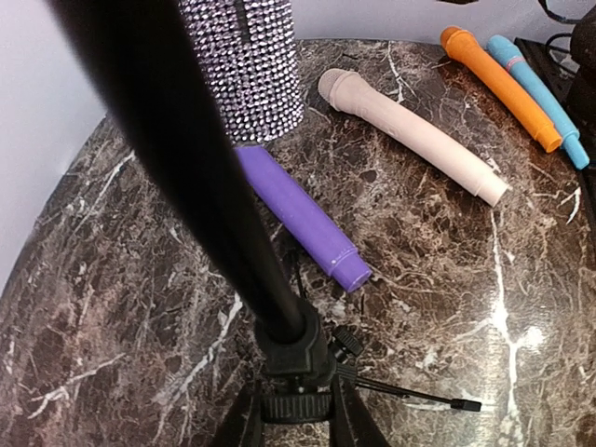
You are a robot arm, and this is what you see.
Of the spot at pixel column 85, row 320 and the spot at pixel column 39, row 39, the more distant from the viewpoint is the spot at pixel column 39, row 39.
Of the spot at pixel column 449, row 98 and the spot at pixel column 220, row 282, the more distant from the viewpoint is the spot at pixel column 449, row 98.
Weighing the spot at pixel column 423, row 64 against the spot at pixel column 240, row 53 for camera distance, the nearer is the spot at pixel column 240, row 53.
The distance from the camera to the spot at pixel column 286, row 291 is 62 mm.
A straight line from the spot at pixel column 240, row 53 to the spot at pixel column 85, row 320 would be 322 mm long.
